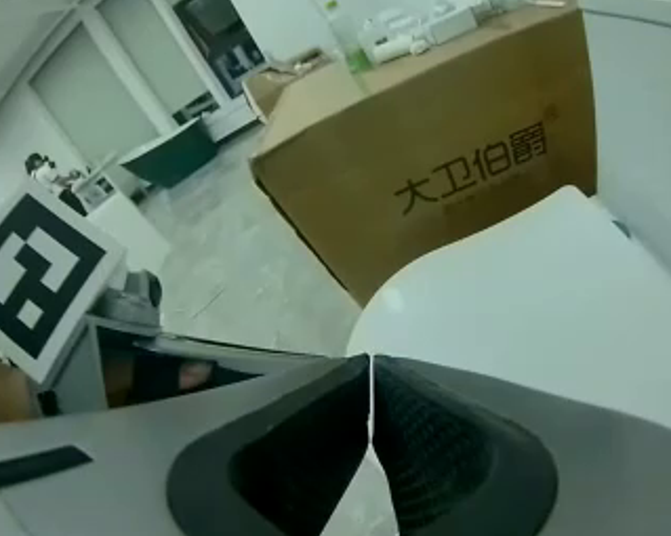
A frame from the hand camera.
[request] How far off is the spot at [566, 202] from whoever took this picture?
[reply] 15.3 inches
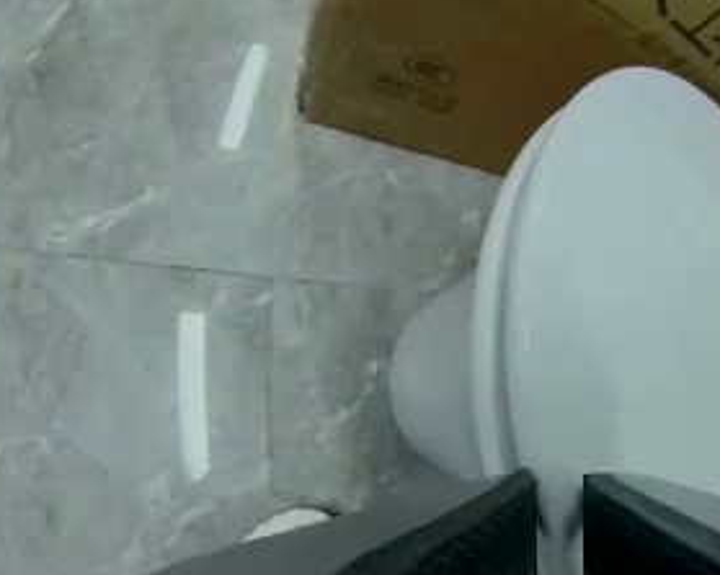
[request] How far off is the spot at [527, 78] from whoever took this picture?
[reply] 15.8 inches
